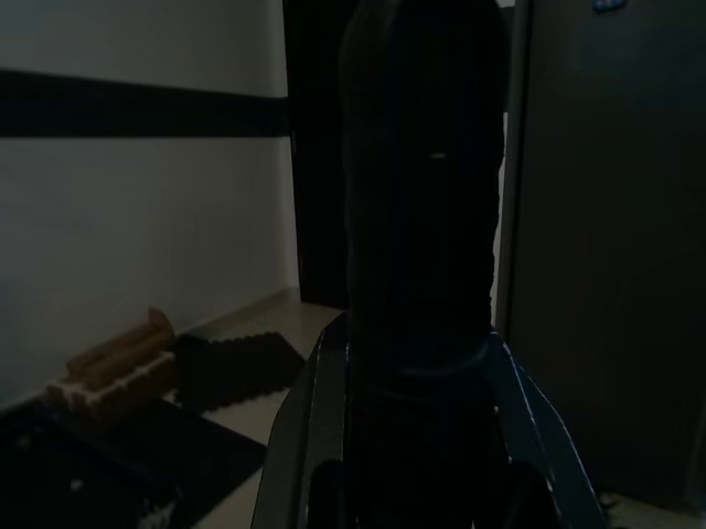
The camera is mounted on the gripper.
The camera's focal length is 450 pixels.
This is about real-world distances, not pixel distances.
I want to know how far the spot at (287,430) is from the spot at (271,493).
0.9 centimetres.
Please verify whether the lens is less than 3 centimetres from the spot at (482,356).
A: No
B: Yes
A
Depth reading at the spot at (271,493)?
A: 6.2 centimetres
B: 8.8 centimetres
A
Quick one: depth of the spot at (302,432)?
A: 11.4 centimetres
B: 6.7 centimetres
B
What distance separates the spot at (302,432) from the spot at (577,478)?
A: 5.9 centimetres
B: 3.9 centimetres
B
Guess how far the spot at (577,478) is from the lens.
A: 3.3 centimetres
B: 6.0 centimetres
B
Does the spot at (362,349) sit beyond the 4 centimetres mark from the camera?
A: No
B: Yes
B
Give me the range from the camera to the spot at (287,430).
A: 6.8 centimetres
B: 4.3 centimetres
A
